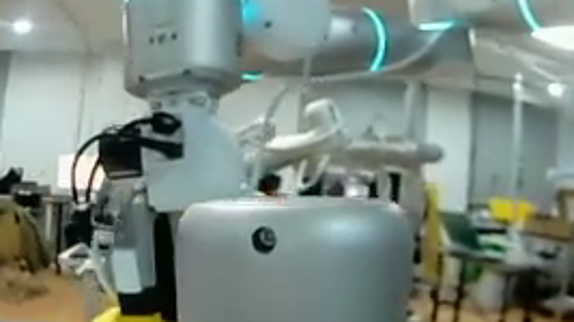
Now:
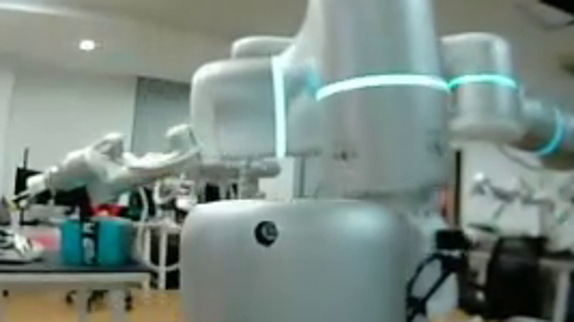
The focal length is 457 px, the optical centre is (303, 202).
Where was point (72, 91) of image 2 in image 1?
hidden
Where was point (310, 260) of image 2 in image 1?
moved
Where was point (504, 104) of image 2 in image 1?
out of view
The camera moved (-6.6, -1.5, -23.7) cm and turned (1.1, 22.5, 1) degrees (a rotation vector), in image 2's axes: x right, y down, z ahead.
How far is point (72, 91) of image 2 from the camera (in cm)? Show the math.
Same point in image 1: hidden, so can't triangulate
Estimated depth ~ 450.6 cm
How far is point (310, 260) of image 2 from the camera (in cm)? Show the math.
Same point in image 1: it moved, so can't triangulate
Estimated depth ~ 7.8 cm
